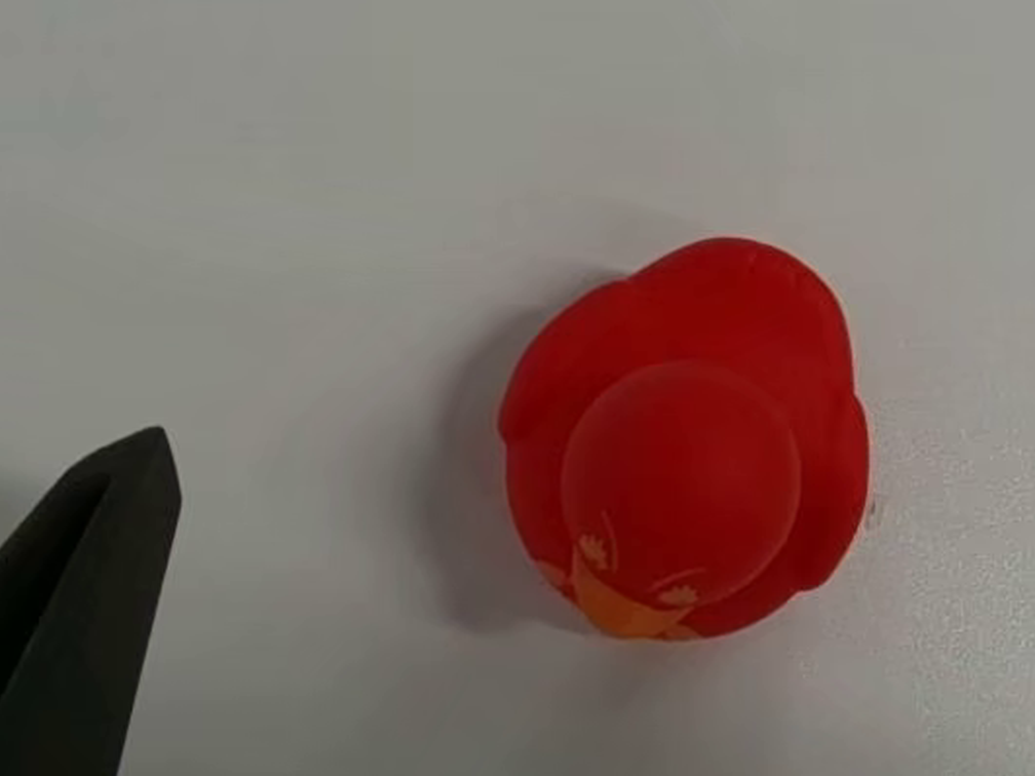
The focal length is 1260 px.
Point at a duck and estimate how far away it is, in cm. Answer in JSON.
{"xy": [685, 437], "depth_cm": 13.0}
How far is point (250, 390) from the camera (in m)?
0.174
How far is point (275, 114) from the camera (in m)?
0.180
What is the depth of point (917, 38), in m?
0.184
